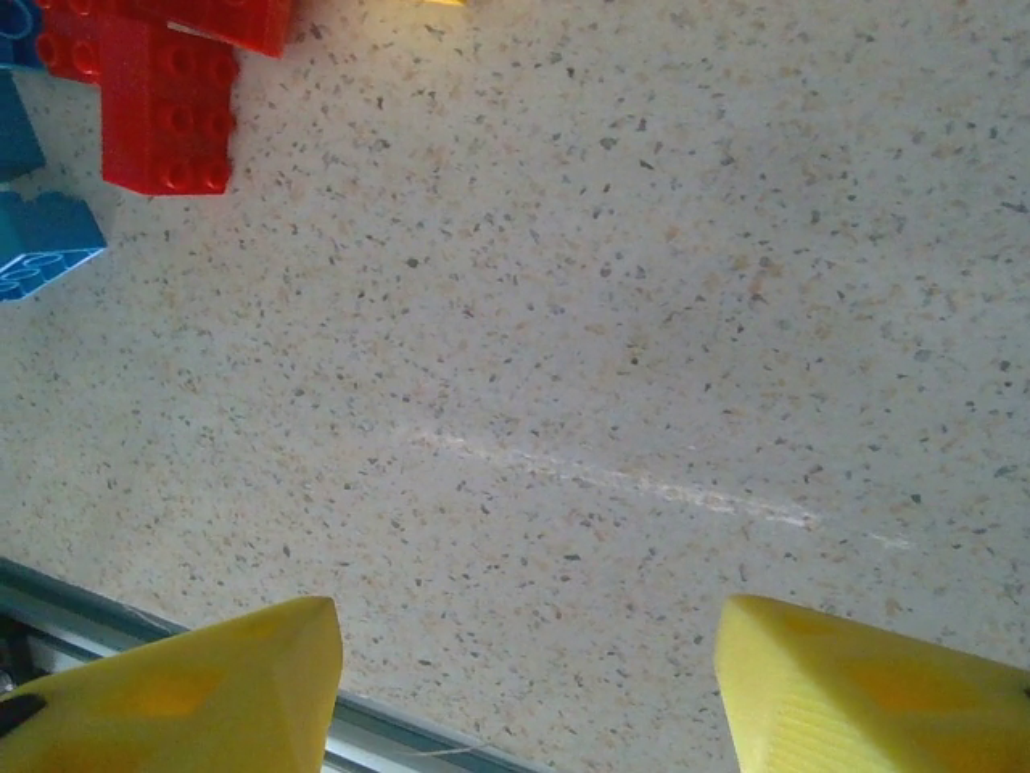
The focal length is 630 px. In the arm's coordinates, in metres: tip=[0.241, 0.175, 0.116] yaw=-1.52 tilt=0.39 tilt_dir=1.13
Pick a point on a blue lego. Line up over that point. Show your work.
Blue lego: at (52, 234)
Going straight down, the gripper lands at: (647, 415)
Gap right in the image ≈ -0.215 m
Gap up in the image ≈ 0.054 m
Image right, in the arm's axes = (cos(yaw), sin(yaw)) = (cos(-1.52), sin(-1.52)) = (0.051, -0.999)
Image up, in the arm's axes = (-sin(yaw), cos(yaw)) = (0.999, 0.051)
Move = gap right × image right + gap up × image up = -0.215 × (0.051, -0.999) + 0.054 × (0.999, 0.051) = (0.043, 0.218) m
Goal = tip + move = (0.241, 0.175) + (0.043, 0.218) = (0.284, 0.393) m
Length of the move = √(0.043² + 0.218²) = 0.222 m
Lined up to begin with (within 0.02 m)? 0.222 ≥ 0.02, so no
